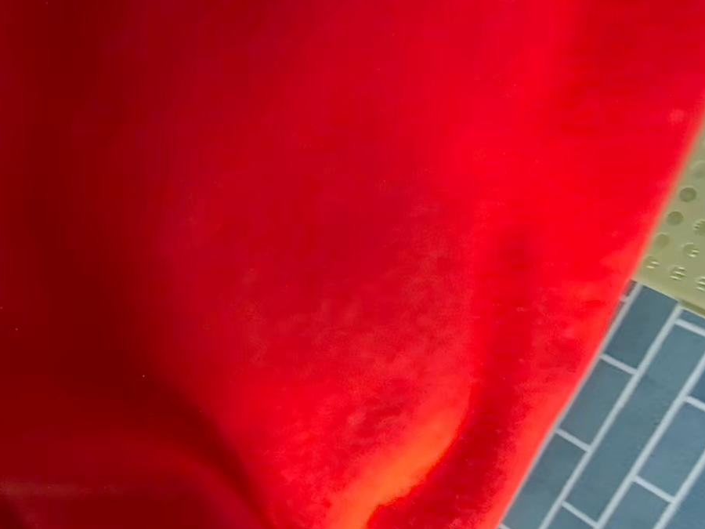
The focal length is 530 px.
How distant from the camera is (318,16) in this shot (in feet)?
0.192

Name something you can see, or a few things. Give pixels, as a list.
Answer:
- red cloth (90, 206)

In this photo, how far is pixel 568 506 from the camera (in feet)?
2.087

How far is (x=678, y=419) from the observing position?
0.607m

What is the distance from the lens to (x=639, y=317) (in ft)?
2.051

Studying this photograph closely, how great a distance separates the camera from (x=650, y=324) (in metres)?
0.622

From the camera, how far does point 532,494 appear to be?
0.651 m

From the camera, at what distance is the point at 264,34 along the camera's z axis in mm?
56
